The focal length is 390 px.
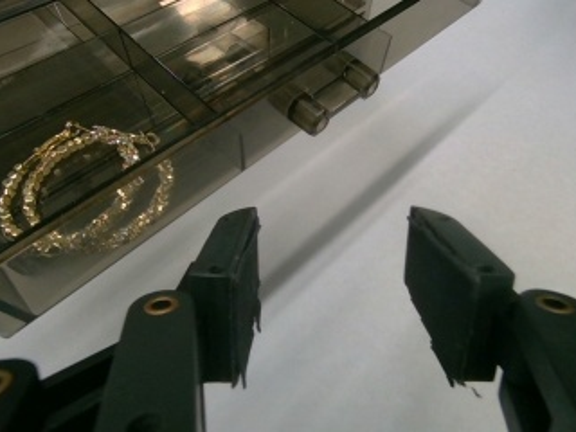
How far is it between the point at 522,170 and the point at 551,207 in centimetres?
2.7

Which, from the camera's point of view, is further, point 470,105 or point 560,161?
point 470,105

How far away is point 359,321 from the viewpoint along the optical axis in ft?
0.57

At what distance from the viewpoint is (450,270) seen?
0.08 metres

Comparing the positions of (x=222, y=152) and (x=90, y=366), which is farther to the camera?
(x=222, y=152)

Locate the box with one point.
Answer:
[182, 54]

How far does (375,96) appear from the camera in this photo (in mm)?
250

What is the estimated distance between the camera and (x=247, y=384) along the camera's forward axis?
0.519 ft

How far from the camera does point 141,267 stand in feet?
0.61

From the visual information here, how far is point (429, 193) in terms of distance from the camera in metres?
0.21

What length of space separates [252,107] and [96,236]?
0.05 m

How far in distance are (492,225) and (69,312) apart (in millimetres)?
208

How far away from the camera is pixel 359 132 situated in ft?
0.77

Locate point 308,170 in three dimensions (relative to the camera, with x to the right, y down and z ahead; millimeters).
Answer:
(12, -26, 217)

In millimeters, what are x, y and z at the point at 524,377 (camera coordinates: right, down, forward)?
(39, 27, 64)

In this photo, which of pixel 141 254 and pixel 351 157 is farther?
pixel 351 157

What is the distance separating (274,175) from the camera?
0.705ft

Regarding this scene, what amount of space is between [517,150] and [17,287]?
248mm
